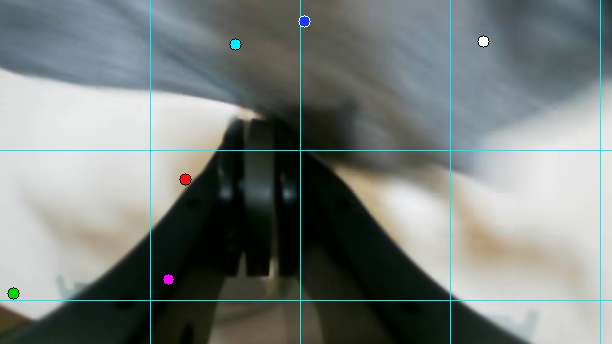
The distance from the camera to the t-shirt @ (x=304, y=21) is 4 in.
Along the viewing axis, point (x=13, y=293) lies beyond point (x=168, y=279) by 3 in.
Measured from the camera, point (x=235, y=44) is 4 in away.
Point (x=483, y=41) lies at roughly 4 in from the camera.
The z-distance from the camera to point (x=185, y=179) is 5 in.
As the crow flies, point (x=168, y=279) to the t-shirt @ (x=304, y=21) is 3 in.
